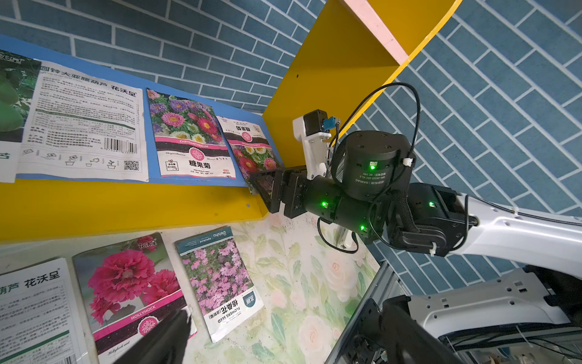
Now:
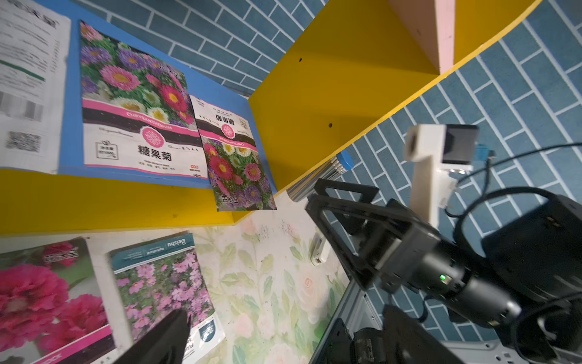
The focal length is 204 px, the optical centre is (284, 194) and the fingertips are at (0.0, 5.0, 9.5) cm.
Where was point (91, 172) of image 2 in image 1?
[165, 180]
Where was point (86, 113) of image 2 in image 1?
[157, 144]
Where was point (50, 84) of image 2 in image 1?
[137, 131]
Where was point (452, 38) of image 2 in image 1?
[395, 40]
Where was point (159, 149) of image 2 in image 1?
[201, 161]
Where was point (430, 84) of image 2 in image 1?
[391, 77]
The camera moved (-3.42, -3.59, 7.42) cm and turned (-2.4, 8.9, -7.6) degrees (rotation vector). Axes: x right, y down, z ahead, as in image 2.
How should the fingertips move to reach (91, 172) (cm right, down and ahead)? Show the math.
In image 1: (165, 180)
Lens distortion: small
With the camera's turn undone = (165, 180) rotated by (2.4, -8.9, 7.6) degrees = (121, 150)
Disparity in x = 121 − 91 = 30 px
Pixels from centre = 121 − 284 = -163 px
Depth = (focal length × move right − pixels from centre × move ahead) / disparity = (204 × (-3.42) − (-163) × 7.42) / 30 = (-697.68 − (-1209.46)) / 30 = 511.78 / 30 = 17.1 cm
Right of the camera = (x − centre x) × depth / focal length = (91 − 284) × 17.1 / 204 = -16.2 cm
Down from the camera = (y − centre y) × depth / focal length = (172 − 194) × 17.1 / 204 = -1.8 cm
Offset = (right, down, depth) − fingertips = (-16.2, -1.8, 17.1) − (0.0, 5.0, 9.5) = (-16.2, -6.8, 7.6) cm
If I closed now, would that point be between the fingertips? no
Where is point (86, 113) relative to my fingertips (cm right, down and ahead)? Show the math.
In image 1: (157, 144)
Lens distortion: small
With the camera's turn undone = (157, 144) rotated by (2.4, -8.9, 7.6) degrees = (116, 107)
Disparity in x = 116 − 86 = 30 px
Pixels from centre = 116 − 284 = -168 px
Depth = (focal length × move right − pixels from centre × move ahead) / disparity = (204 × (-3.42) − (-168) × 7.42) / 30 = (-697.68 − (-1246.56)) / 30 = 548.88 / 30 = 18.3 cm
Right of the camera ≈ -17.8 cm
Down from the camera ≈ -7.0 cm
Offset = (right, down, depth) − fingertips = (-17.8, -7.0, 18.3) − (0.0, 5.0, 9.5) = (-17.8, -12.0, 8.8) cm
If I closed now, would that point be between the fingertips? no
